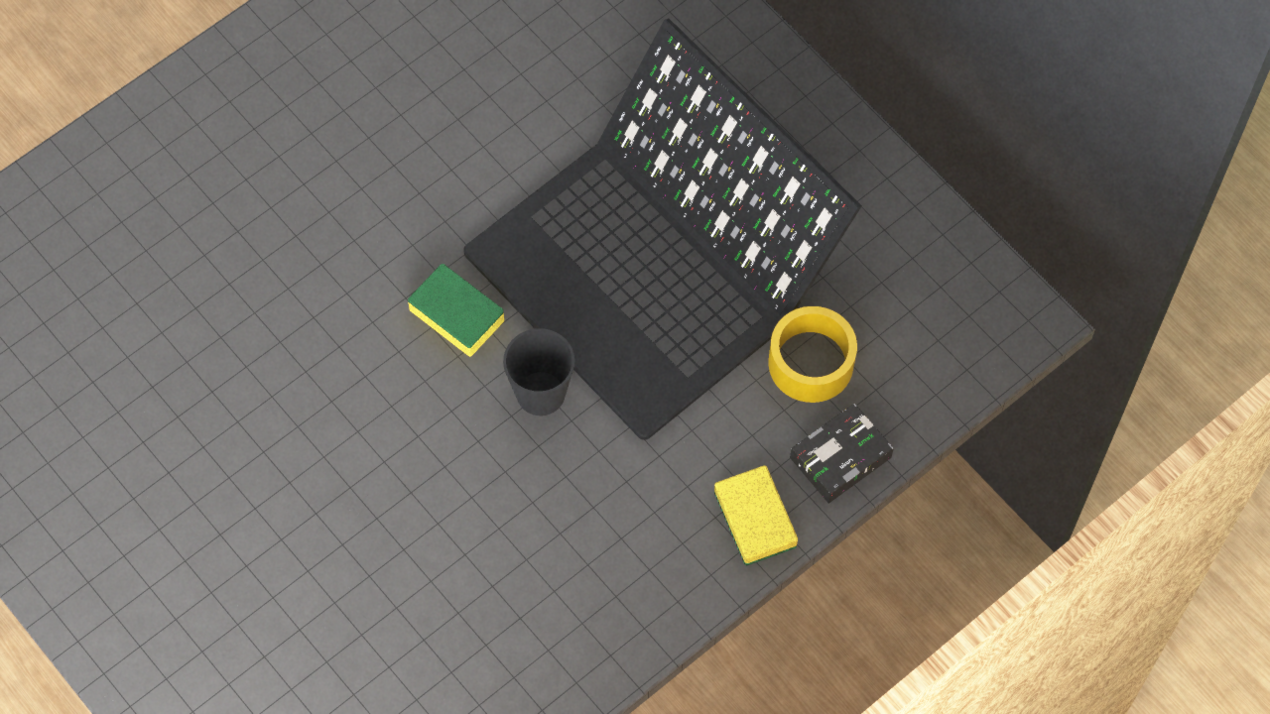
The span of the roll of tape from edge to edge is 0.09 m.
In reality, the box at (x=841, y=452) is 0.09 m wide.
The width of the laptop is 0.33 m.
